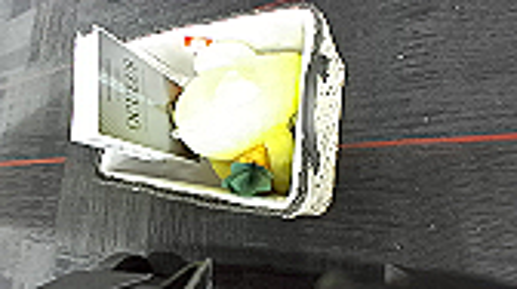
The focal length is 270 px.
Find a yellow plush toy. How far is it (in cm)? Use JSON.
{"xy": [238, 102], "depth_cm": 37.0}
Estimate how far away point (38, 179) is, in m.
0.857
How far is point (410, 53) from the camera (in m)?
0.446
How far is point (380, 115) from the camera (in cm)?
45.1
